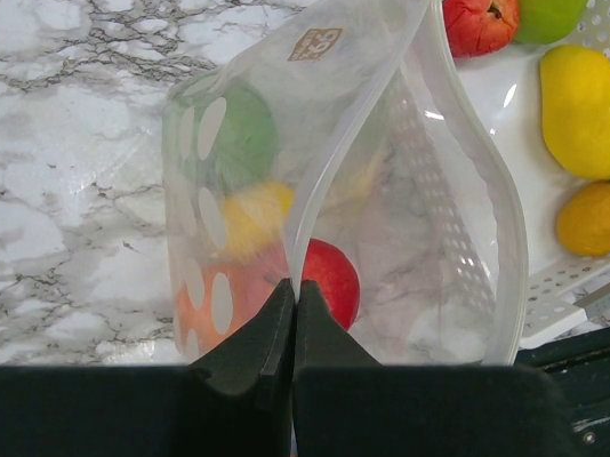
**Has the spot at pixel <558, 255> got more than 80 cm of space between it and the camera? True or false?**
false

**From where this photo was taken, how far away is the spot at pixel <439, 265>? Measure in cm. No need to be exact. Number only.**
40

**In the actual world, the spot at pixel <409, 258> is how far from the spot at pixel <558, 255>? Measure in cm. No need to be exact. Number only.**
15

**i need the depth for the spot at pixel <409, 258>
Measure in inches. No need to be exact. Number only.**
16

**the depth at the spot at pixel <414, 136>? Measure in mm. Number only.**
382

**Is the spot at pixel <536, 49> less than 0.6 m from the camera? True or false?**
true

